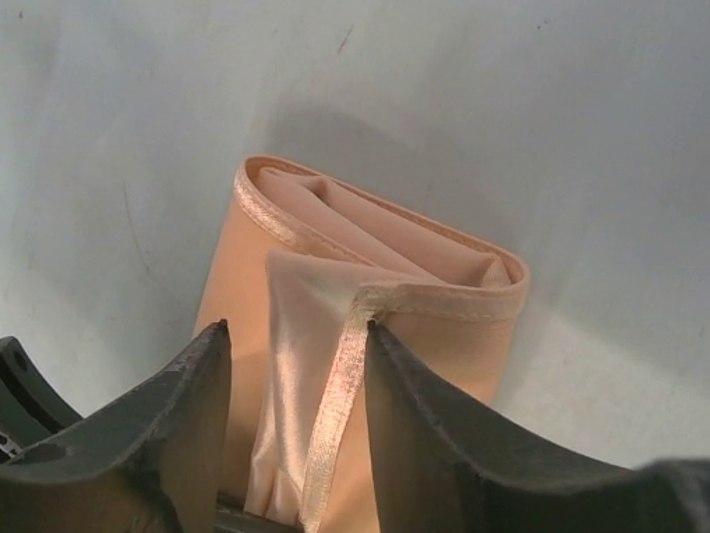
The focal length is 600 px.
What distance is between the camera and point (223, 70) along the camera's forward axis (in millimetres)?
195

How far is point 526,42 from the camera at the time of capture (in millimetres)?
150

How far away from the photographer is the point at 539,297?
0.158 metres

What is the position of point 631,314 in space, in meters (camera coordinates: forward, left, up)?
(0.148, -0.065, -0.011)

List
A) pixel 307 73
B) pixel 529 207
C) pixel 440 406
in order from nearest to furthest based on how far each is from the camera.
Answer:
1. pixel 440 406
2. pixel 529 207
3. pixel 307 73

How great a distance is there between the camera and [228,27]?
0.192 metres

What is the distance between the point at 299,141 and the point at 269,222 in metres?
0.036

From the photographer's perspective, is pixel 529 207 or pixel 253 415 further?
pixel 253 415

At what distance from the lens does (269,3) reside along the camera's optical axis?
183 mm

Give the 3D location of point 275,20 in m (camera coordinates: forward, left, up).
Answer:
(0.183, 0.025, 0.076)

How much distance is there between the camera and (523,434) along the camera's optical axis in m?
0.086

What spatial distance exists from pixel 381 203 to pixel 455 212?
22 mm

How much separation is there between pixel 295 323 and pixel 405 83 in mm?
72

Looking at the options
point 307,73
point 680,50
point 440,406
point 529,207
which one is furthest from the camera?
point 307,73

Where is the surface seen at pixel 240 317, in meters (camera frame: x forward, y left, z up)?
(0.191, 0.037, -0.016)

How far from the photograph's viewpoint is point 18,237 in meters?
0.268

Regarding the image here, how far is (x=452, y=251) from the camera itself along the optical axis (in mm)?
161

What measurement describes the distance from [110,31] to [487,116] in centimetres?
14.9

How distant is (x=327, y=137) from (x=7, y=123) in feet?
0.559

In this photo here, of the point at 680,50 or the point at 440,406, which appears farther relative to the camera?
the point at 680,50

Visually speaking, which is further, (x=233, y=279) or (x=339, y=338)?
(x=233, y=279)

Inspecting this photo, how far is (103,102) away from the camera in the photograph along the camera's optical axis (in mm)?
226

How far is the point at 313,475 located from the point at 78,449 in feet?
0.377
